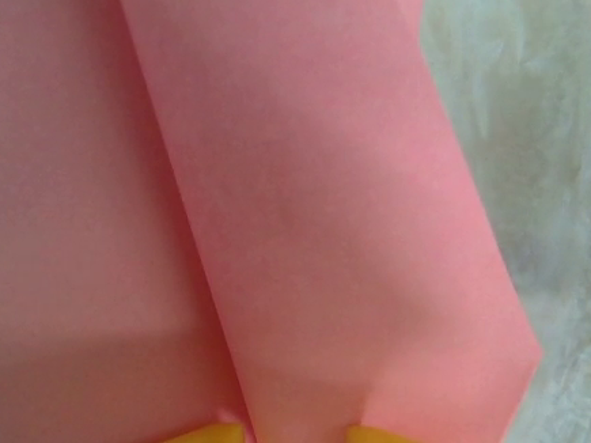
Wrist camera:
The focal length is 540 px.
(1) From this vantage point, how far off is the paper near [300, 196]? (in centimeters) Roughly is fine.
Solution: 9 cm, roughly.
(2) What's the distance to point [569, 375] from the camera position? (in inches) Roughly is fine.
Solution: Looks like 10 in.
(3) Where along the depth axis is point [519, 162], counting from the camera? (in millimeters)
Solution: The depth is 167 mm.
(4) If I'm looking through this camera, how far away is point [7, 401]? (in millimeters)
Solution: Depth: 65 mm.
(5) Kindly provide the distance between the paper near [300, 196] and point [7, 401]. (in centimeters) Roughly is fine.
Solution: Roughly 5 cm in a straight line.
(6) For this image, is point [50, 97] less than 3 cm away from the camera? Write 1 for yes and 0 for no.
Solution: 0
